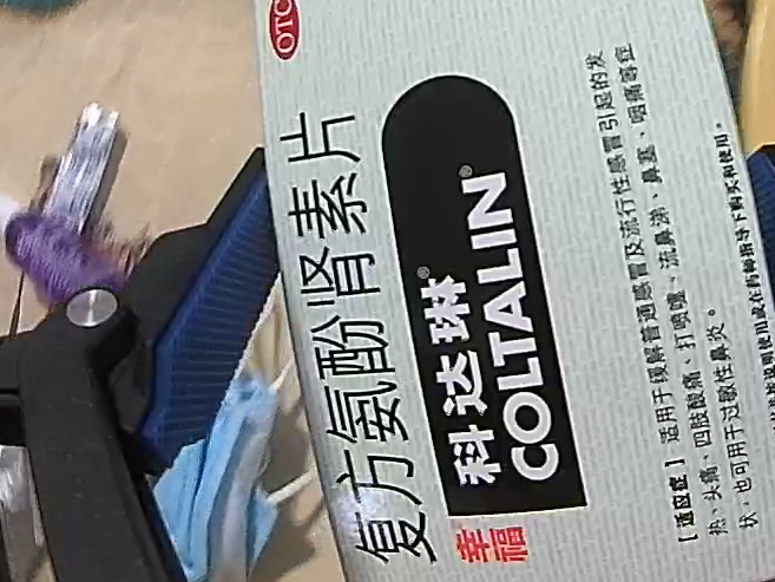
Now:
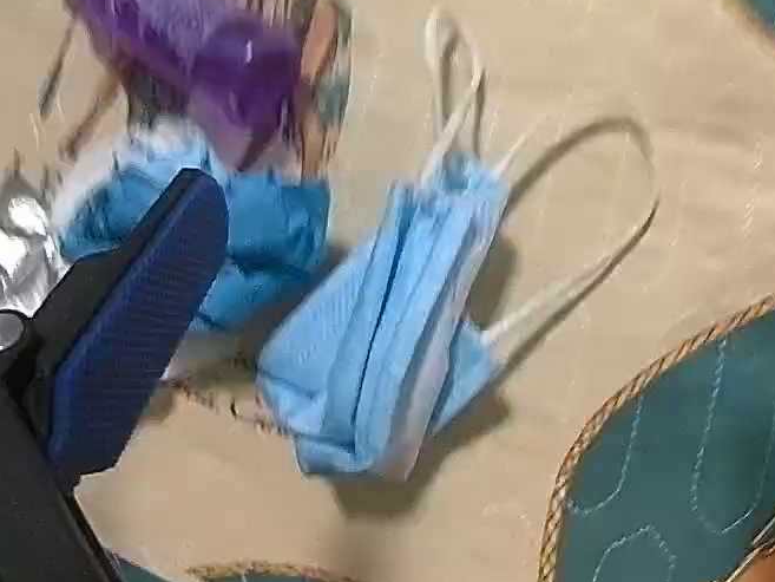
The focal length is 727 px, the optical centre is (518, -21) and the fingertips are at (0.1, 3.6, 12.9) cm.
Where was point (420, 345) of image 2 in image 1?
[216, 506]
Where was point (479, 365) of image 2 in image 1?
[269, 518]
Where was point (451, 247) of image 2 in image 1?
[231, 440]
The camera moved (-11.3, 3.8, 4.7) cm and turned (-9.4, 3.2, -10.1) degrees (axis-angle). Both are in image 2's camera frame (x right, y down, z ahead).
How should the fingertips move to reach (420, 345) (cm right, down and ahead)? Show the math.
Same point in image 1: (216, 506)
Lens distortion: too large to triangulate
Depth ≈ 15.0 cm
Right of the camera ≈ -2.2 cm
Down from the camera ≈ 8.3 cm
Offset = (right, down, depth) - fingertips = (-2.2, 8.3, 15.0) - (0.1, 3.6, 12.9) = (-2.3, 4.7, 2.1) cm
Between the fingers? no
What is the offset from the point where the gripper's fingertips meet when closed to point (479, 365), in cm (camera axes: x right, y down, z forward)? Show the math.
Same point in image 1: (269, 518)
Lens distortion: too large to triangulate
Depth ≈ 15.5 cm
Right of the camera ≈ -0.9 cm
Down from the camera ≈ 9.1 cm
Offset = (right, down, depth) - fingertips = (-0.9, 9.1, 15.5) - (0.1, 3.6, 12.9) = (-1.0, 5.5, 2.6) cm
Between the fingers? no
